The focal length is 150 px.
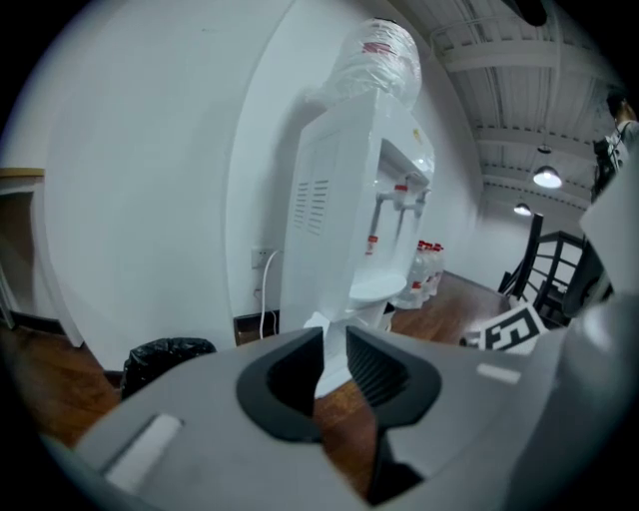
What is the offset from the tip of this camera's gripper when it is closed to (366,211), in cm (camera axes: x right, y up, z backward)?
(5.9, 11.9, -11.6)

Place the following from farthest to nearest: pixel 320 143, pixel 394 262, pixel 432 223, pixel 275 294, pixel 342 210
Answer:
pixel 432 223 > pixel 275 294 > pixel 394 262 > pixel 320 143 > pixel 342 210

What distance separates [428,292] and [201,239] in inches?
59.77

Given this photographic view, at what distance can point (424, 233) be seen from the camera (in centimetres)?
130.7

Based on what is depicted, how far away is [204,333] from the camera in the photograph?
300 mm

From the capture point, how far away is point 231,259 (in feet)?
1.666

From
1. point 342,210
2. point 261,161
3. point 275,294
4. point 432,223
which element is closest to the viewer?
point 342,210

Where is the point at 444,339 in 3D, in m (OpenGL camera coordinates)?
(0.729, -0.527, -0.685)

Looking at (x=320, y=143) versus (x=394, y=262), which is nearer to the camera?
(x=320, y=143)

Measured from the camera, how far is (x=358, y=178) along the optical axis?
0.210m

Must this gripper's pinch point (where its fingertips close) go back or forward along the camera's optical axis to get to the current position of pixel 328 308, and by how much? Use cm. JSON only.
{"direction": "forward", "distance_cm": 16.9}

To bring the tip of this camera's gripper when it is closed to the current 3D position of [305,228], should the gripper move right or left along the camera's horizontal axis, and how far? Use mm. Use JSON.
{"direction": "left", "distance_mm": 52}

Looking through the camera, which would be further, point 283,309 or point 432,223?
point 432,223

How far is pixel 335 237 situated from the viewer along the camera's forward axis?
10.13 inches

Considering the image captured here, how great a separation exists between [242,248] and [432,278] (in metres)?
1.376

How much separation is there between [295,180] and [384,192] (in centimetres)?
24.1

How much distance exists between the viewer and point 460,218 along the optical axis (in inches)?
77.75

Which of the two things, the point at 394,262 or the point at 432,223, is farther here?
the point at 432,223

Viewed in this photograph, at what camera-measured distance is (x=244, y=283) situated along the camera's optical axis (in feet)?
1.836

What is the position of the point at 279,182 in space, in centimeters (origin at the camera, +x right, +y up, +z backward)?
(-16.4, 25.9, -50.7)

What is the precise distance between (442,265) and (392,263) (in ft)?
4.119

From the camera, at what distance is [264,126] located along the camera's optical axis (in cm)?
41.1

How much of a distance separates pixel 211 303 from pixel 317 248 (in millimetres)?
286

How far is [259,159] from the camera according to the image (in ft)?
1.466

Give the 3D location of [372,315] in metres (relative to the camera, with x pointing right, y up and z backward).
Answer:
(0.172, -0.222, -0.490)

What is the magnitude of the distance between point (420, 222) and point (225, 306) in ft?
1.842

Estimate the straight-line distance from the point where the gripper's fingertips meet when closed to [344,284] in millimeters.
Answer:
148
